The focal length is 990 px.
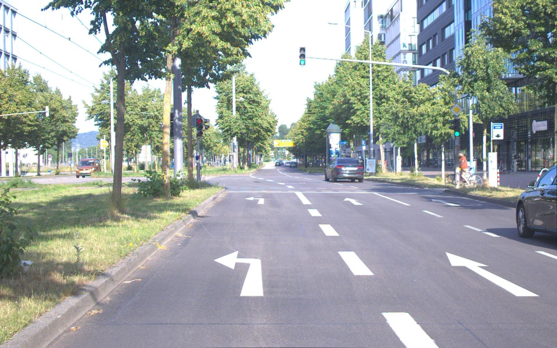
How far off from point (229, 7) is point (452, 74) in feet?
49.1

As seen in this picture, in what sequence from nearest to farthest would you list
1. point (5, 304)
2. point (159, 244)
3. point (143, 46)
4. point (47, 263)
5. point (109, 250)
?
point (5, 304) → point (47, 263) → point (109, 250) → point (159, 244) → point (143, 46)

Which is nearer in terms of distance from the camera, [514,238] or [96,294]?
[96,294]

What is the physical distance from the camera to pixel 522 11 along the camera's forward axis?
2949 cm

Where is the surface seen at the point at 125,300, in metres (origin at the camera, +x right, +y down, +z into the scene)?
(-1.59, 1.36, 10.48)

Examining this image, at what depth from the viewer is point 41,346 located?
24.3 ft

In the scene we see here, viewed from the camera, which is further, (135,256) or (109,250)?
(109,250)

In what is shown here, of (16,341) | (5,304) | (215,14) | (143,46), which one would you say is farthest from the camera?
(215,14)

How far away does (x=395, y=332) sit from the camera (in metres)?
8.59

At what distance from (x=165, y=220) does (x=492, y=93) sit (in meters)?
22.1

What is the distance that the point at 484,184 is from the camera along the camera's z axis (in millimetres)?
40178

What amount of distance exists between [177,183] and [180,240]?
13.3m

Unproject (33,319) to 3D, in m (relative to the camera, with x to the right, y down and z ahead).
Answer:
(-1.97, 1.20, 8.06)

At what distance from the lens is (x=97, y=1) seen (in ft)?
68.5

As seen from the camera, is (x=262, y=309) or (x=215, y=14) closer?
(x=262, y=309)

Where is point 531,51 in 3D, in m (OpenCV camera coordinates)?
(7.98, -3.71, 31.07)

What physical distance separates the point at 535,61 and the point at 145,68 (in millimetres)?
15675

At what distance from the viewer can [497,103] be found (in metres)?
39.1

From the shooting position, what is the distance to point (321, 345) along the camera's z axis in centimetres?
804

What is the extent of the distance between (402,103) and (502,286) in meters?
55.9

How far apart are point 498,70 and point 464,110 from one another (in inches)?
191

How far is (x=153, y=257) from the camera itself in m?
13.9

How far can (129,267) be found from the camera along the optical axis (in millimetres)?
11998
